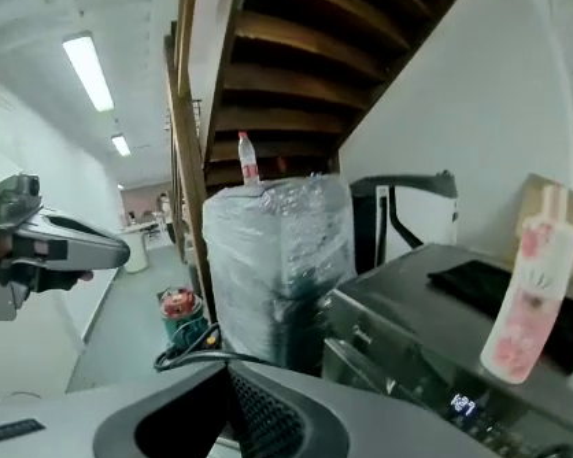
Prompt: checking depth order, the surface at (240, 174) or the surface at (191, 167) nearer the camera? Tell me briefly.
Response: The surface at (191, 167) sits closer.

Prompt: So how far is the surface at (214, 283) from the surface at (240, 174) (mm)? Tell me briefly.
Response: I get 1001 mm.

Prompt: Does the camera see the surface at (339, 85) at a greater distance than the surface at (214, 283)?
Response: Yes

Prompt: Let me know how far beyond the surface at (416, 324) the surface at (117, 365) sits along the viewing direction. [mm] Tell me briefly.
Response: My estimate is 660 mm.

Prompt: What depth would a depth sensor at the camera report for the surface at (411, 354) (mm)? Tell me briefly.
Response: Its depth is about 272 mm.

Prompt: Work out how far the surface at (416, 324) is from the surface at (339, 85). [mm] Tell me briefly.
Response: Roughly 1557 mm.

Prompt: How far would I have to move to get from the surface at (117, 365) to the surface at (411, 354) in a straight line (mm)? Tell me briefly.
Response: Around 1743 mm.

